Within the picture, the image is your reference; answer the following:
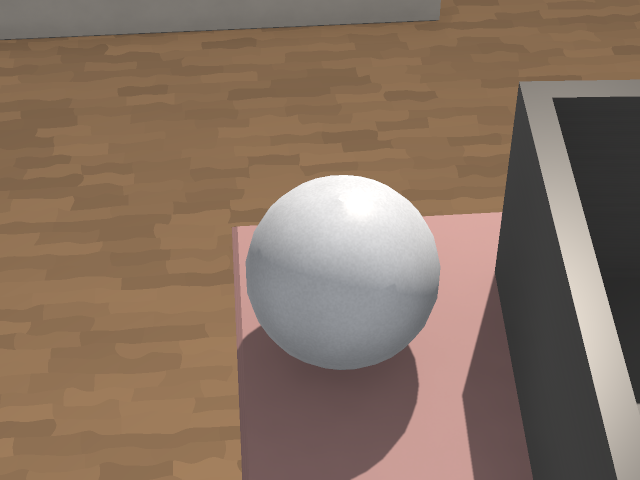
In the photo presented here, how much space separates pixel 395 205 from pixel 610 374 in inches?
3.76

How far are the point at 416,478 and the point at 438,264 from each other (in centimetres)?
6.1

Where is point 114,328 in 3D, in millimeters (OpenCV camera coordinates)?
(-243, 105, 1474)

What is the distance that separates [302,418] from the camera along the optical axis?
0.36 m

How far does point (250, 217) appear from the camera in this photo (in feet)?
5.32

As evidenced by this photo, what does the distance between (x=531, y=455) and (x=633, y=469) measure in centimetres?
9.3

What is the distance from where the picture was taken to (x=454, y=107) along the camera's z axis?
1.80 m

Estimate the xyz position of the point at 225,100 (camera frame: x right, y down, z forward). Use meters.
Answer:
(-0.138, -0.203, 1.813)

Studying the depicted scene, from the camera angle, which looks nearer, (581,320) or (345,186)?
(581,320)

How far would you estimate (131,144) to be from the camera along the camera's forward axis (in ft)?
5.70

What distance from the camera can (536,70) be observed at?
1.87 meters

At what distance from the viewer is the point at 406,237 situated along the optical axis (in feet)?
1.13

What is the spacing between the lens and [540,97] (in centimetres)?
34.9

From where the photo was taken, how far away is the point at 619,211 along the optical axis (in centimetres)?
37.8

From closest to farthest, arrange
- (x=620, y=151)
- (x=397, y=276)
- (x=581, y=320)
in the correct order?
(x=581, y=320), (x=397, y=276), (x=620, y=151)

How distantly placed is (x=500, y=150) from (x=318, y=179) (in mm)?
1394

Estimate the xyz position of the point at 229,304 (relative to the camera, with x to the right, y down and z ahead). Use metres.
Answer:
(-0.109, 0.078, 1.503)

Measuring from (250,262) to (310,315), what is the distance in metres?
0.03

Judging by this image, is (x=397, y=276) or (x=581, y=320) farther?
(x=397, y=276)

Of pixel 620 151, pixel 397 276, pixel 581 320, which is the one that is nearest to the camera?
pixel 581 320

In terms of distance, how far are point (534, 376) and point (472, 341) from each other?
45 mm

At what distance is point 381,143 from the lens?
1.74 m

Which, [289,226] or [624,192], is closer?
[289,226]
